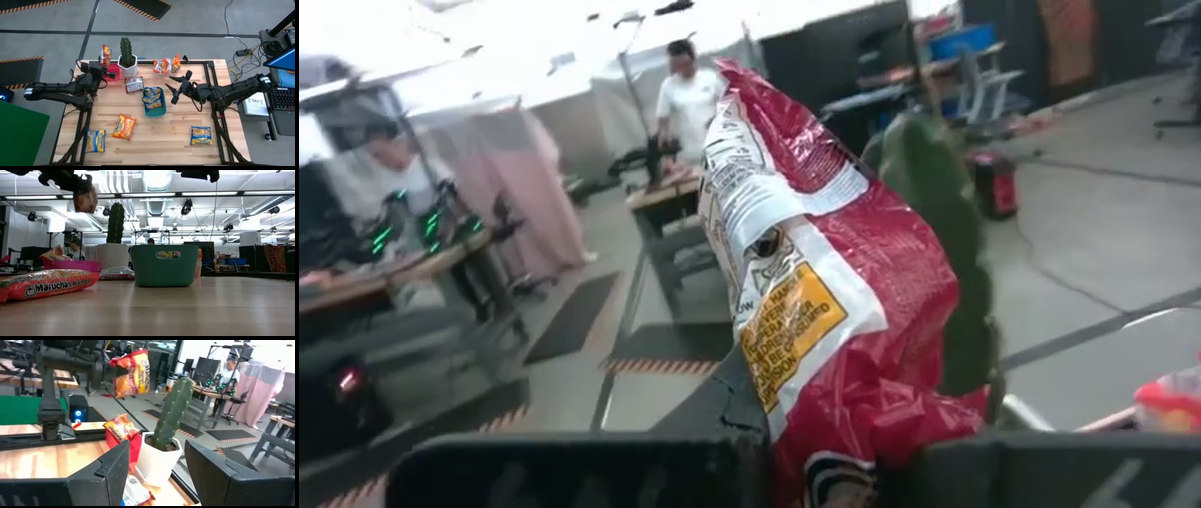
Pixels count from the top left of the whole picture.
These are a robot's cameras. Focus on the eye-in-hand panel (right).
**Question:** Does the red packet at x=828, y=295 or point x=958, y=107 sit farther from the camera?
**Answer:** For the red packet at x=828, y=295 versus point x=958, y=107, the deeper object is point x=958, y=107.

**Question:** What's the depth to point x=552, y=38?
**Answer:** The distance from the camera to point x=552, y=38 comes out to 3.88 m.

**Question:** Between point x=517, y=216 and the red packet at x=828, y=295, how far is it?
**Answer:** Straight-line distance, the red packet at x=828, y=295 to point x=517, y=216: 4.75 m.

